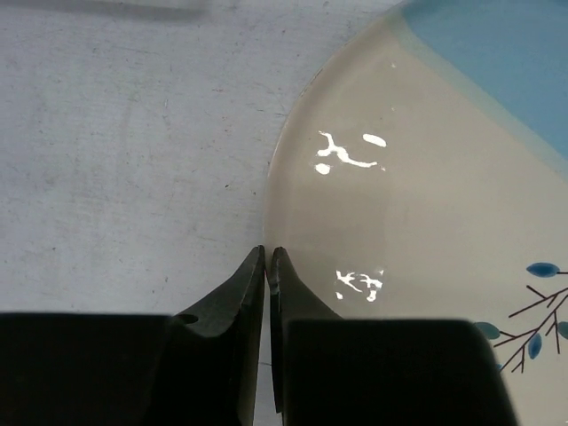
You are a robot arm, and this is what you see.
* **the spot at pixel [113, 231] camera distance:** 19.7 cm
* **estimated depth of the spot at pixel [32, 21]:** 19.4 cm
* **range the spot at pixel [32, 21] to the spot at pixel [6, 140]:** 6.9 cm
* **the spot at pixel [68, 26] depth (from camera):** 19.1 cm
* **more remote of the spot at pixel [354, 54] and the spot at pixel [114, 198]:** The spot at pixel [114, 198]
